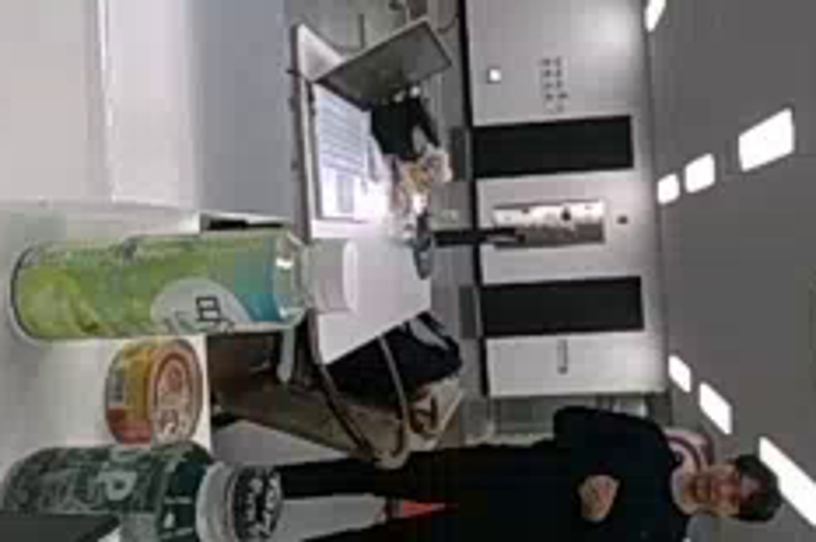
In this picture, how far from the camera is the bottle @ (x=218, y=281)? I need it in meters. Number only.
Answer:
0.387
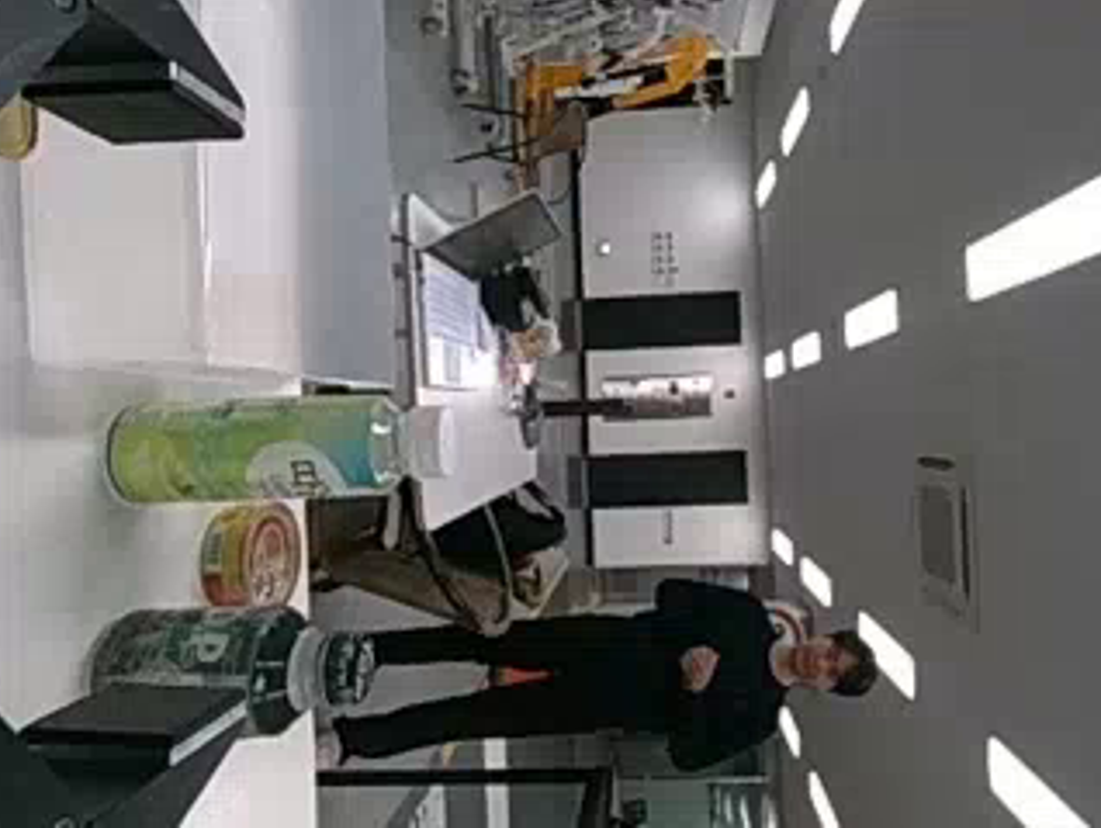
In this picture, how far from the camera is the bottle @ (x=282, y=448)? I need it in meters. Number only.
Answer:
0.385
